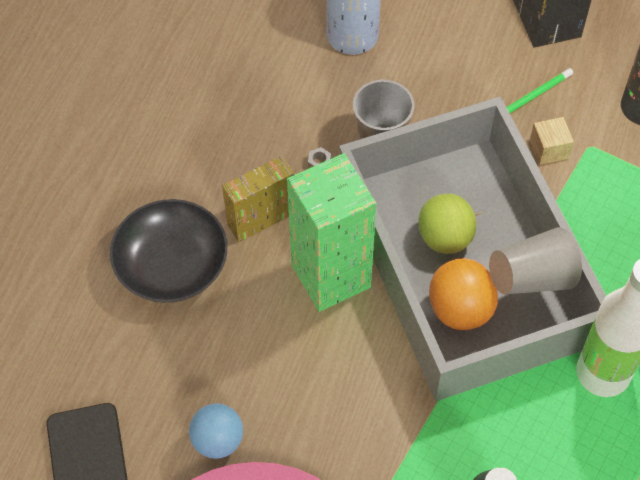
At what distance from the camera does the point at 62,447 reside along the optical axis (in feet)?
4.524

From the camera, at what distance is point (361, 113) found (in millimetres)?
1550

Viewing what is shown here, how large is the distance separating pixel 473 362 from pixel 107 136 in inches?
21.26

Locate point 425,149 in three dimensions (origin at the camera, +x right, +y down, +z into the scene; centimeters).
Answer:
(12.4, -10.7, 154.0)

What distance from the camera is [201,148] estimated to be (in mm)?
1575

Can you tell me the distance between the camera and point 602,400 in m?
1.411

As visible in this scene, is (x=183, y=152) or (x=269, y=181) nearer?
(x=269, y=181)

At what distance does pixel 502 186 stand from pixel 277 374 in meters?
0.355

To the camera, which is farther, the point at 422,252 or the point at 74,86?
the point at 74,86

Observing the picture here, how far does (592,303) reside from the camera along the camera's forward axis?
140.8 cm

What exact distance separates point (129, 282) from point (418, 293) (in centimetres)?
32.5

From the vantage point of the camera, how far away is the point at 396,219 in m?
1.521

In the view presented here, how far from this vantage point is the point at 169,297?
1.460 metres

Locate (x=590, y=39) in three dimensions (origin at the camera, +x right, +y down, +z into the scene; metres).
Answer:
(0.343, -0.254, 1.655)

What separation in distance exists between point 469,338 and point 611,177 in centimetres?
27.9

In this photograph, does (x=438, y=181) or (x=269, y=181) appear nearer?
(x=269, y=181)

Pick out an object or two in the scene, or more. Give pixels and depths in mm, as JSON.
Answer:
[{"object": "bowl", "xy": [168, 250], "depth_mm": 1501}, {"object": "cup", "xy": [537, 264], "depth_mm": 1372}]

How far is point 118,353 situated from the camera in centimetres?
144.2
